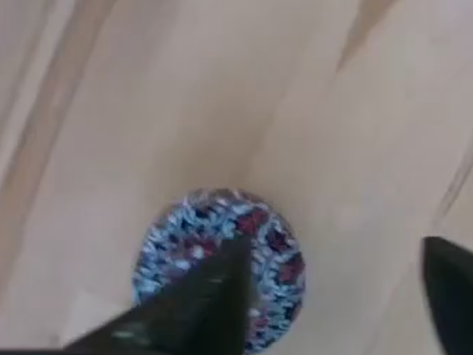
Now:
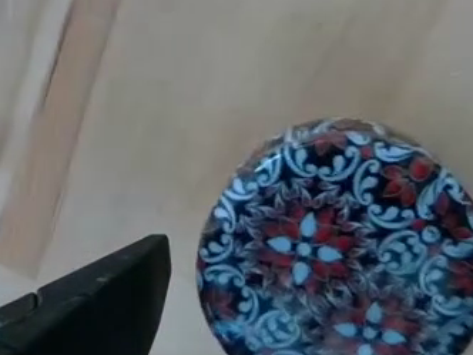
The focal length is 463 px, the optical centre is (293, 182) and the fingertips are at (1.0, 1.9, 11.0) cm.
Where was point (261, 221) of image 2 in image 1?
[167, 255]
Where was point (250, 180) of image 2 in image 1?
[163, 229]
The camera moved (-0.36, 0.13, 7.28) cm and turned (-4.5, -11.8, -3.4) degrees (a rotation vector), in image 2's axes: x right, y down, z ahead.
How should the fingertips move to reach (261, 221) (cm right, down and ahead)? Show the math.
In image 1: (167, 255)
Lens distortion: small
With the camera's turn undone = (167, 255) rotated by (4.5, 11.8, 3.4) degrees = (263, 212)
Parallax in y = 212 − 221 = -9 px, too small to triangulate
Depth by eye ≈ 9.3 cm
Right of the camera = (x − centre x) × depth ÷ focal length = (261 − 293) × 9.3 ÷ 463 = -0.6 cm
Down from the camera = (y − centre y) × depth ÷ focal length = (221 − 182) × 9.3 ÷ 463 = 0.8 cm
From the fingertips = (right, down, depth) − fingertips = (-0.6, 0.8, 9.3) − (1.0, 1.9, 11.0) = (-1.6, -1.1, -1.7) cm
If I closed now, would that point be between the fingertips? maybe
